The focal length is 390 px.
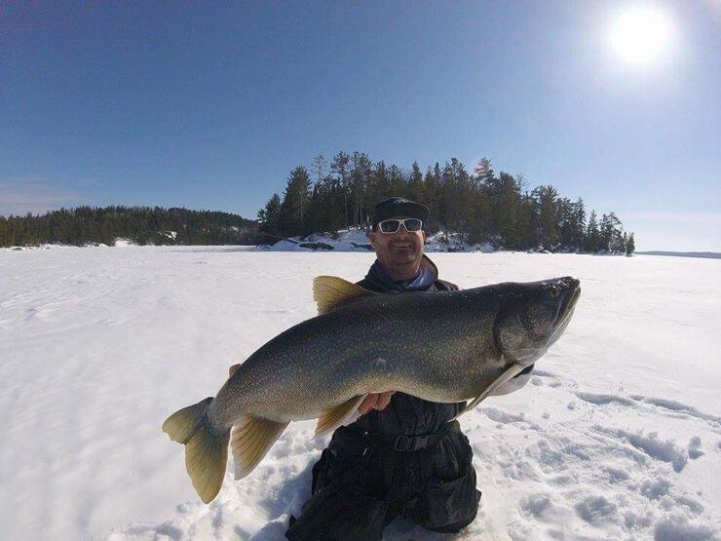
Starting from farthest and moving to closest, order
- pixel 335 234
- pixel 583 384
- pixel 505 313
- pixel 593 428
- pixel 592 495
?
pixel 335 234 > pixel 583 384 > pixel 593 428 > pixel 592 495 > pixel 505 313

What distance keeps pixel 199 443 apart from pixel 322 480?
3.61 feet

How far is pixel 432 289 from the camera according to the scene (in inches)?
124

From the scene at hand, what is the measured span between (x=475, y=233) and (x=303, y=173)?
88.2 ft

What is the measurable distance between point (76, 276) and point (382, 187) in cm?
4352

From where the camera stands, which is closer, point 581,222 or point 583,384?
point 583,384

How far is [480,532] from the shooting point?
2578 mm

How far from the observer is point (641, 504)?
2.61 m

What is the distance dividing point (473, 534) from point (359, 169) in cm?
5638

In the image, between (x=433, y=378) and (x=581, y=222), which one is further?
(x=581, y=222)

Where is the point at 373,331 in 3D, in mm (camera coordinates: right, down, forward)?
(69, 320, 2021)

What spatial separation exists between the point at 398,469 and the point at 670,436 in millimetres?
2525

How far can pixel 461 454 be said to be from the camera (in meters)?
2.92

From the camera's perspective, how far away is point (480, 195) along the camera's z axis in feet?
176

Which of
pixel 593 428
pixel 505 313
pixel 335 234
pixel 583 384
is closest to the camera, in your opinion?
pixel 505 313

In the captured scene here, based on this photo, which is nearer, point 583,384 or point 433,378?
point 433,378

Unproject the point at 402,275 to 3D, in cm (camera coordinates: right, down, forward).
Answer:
(36, 4, 325)

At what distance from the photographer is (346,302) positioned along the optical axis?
2.19 metres

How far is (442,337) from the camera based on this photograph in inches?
78.8

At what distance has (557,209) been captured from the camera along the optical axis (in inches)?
2408

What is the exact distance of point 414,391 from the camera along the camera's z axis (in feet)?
6.81

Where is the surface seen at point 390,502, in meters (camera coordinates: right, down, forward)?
(0.20, 1.60, 2.67)

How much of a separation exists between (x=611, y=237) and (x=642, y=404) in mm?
67526
